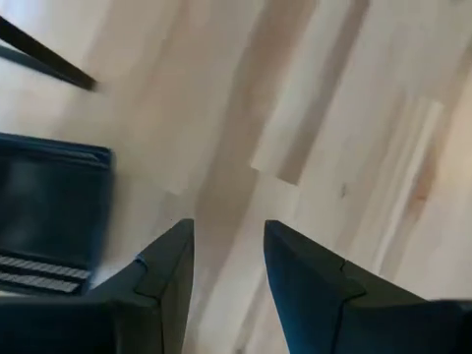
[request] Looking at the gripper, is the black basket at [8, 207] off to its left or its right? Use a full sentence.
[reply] To center on the black basket, the arm must translate left.
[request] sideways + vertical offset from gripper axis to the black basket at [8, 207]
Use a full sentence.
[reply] The in-plane displacement from the gripper axis to the black basket at [8, 207] amounts to 190 mm to the left and 67 mm down.
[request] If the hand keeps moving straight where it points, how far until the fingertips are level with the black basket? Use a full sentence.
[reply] Projected onto the approach axis, the distance from the fingertips to the black basket comes to 163 mm.
